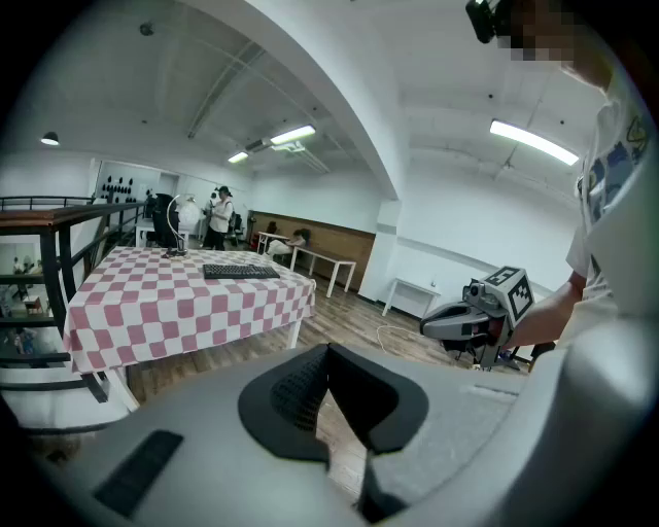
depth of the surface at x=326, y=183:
392.6 cm
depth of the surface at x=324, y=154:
366.4 cm
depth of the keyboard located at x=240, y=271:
80.9 cm
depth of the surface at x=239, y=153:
367.9 cm
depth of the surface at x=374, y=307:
302.3 cm
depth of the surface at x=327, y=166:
387.4 cm
